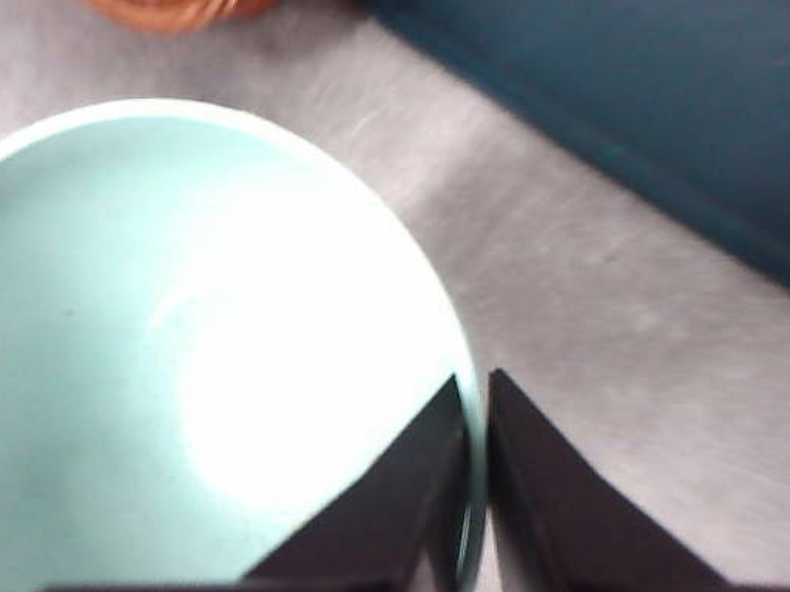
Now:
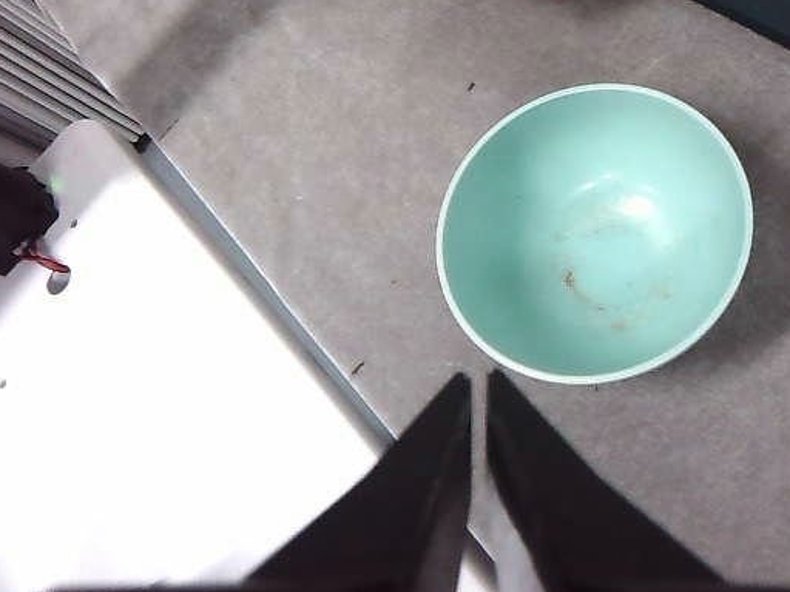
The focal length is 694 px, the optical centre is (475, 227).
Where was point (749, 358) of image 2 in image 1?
hidden
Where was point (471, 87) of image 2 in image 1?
hidden
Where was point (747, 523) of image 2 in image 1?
out of view
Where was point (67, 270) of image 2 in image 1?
out of view
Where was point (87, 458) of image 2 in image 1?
out of view
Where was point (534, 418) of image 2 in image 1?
on the gripper
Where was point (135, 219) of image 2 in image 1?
out of view
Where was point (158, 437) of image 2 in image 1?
out of view
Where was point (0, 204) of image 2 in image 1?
out of view
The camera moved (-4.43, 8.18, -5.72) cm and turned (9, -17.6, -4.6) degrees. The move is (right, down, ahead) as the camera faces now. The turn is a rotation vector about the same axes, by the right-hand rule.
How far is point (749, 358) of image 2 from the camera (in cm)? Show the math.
Same point in image 1: hidden, so can't triangulate
Depth by eye ≈ 27.6 cm
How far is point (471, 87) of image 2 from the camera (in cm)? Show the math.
Same point in image 1: hidden, so can't triangulate
Depth by eye ≈ 37.3 cm
